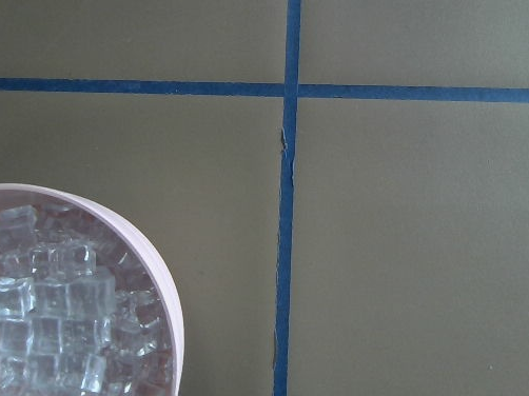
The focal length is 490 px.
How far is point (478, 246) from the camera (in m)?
0.356
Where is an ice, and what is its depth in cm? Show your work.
Pixel: (7, 296)
Edges: (7, 277), (11, 316)
Size in pixels = sqrt((11 - 7)^2 + (316 - 277)^2) = 39 px
Actual size: about 2.5 cm
Depth = focal length * actual size / size in pixels = 490 * 2.5 / 39 = 31.4 cm
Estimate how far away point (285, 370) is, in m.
0.365
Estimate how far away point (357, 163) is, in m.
0.364
